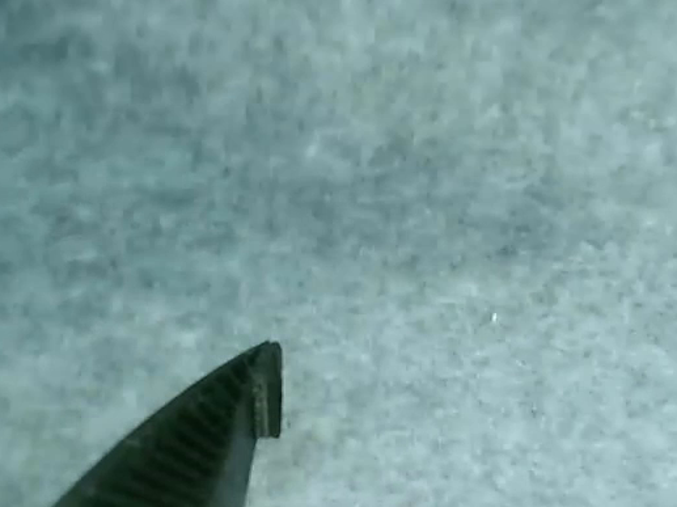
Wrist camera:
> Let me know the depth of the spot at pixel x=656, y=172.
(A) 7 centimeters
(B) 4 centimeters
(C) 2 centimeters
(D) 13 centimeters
(D) 13 centimeters
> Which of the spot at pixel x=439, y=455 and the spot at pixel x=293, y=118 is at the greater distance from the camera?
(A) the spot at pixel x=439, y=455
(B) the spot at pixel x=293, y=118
(A) the spot at pixel x=439, y=455
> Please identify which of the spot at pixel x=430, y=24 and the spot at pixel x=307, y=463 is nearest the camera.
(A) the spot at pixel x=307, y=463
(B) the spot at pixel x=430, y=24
(B) the spot at pixel x=430, y=24
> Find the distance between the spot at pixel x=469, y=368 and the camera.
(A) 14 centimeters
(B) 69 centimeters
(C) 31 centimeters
(A) 14 centimeters
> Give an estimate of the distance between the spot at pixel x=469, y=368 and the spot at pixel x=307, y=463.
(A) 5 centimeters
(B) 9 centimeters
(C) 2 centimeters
(A) 5 centimeters
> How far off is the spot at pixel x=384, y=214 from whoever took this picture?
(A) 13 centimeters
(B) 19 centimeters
(A) 13 centimeters
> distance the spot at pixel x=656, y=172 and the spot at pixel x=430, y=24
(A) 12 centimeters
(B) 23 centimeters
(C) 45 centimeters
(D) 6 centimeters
(D) 6 centimeters
